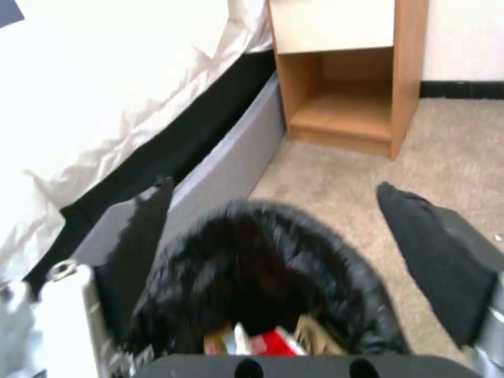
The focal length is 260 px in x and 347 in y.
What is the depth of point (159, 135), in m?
0.662
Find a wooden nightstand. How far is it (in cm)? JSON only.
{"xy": [323, 49], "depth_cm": 77.1}
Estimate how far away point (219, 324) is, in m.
0.367
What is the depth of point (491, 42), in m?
0.788
